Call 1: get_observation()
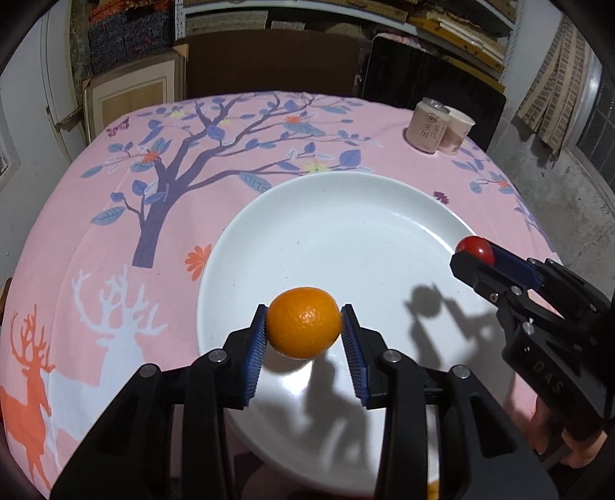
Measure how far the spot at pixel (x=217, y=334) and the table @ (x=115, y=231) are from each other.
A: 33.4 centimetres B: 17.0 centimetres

B

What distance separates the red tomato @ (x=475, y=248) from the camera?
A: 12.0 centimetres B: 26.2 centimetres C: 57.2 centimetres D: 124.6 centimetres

A

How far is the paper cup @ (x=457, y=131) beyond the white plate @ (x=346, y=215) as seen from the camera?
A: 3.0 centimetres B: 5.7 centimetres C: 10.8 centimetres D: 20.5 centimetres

C

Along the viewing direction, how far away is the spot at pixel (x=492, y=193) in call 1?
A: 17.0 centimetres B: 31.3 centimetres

B

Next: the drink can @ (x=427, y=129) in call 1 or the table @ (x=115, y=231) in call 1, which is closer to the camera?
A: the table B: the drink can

A

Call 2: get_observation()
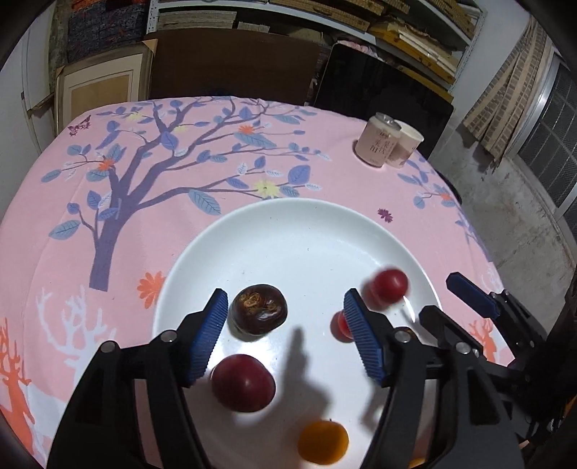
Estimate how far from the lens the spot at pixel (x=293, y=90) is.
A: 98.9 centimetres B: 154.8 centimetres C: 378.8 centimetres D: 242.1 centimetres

A

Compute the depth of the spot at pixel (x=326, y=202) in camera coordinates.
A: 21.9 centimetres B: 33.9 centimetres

A

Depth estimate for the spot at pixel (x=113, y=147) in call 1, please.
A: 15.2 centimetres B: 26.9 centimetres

B

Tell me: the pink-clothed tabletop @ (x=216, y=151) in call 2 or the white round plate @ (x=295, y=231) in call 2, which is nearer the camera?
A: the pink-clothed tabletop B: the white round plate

B

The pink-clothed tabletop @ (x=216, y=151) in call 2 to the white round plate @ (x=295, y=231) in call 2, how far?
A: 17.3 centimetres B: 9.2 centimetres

A

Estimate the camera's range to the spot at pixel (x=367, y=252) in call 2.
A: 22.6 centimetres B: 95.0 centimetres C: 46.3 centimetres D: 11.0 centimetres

A

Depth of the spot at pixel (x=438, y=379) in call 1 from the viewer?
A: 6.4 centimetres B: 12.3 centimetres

A

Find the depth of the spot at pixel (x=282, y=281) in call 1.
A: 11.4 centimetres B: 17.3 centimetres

B

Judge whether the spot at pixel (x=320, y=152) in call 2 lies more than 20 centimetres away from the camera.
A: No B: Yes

B

